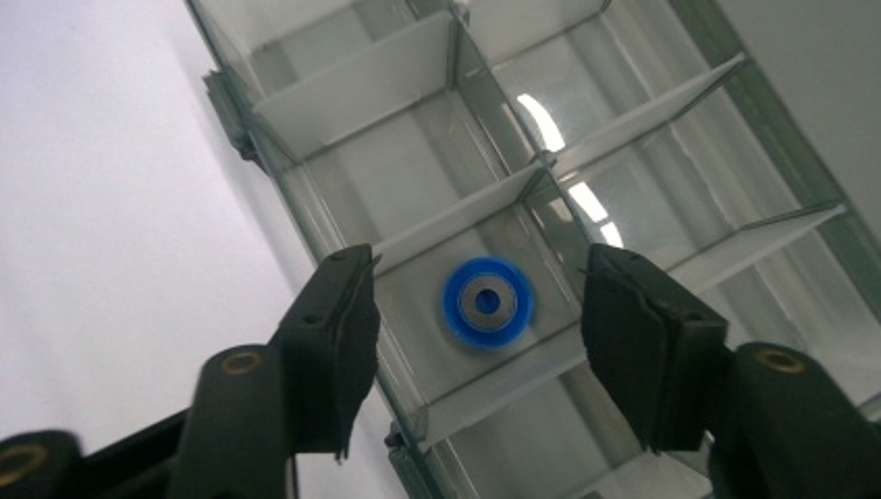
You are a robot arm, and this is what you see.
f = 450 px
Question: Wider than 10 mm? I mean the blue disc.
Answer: Yes.

